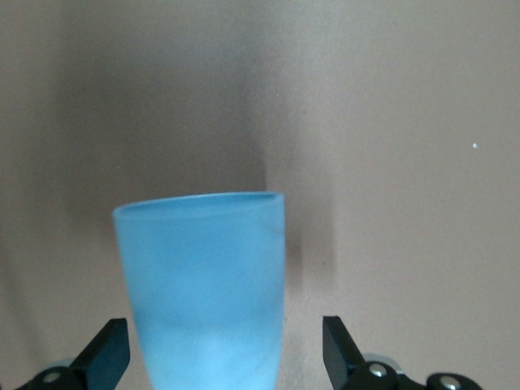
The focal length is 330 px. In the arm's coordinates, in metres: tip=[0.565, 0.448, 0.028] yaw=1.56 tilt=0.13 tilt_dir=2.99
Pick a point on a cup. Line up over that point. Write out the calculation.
Cup: at (199, 290)
Where the gripper would land: (226, 327)
Gap right in the picture: about -0.008 m
Gap up in the picture: about 0.027 m
Picture right, in the arm's axes = (cos(yaw), sin(yaw)) = (cos(1.56), sin(1.56)) = (0.011, 1.000)
Picture up, in the arm's axes = (-sin(yaw), cos(yaw)) = (-1.000, 0.011)
Move = gap right * picture right + gap up * picture up = -0.008 * (0.011, 1.000) + 0.027 * (-1.000, 0.011) = (-0.027, -0.008) m
New position = tip + move = (0.565, 0.448) + (-0.027, -0.008) = (0.538, 0.440) m
Length of the move = sqrt((-0.027)^2 + (-0.008)^2) = 0.028 m
Lined up already (within 0.02 m)? 0.028 >= 0.02, so no
